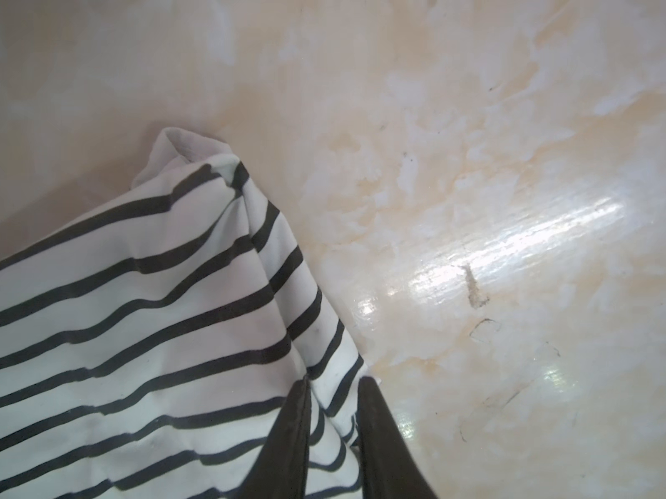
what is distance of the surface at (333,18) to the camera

~9.5 cm.

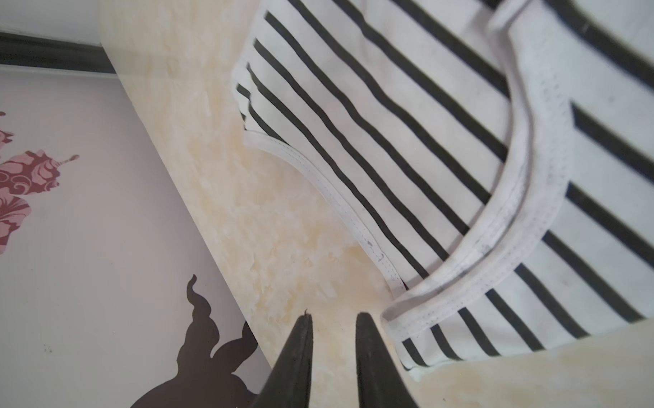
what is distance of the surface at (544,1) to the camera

~8.5 cm.

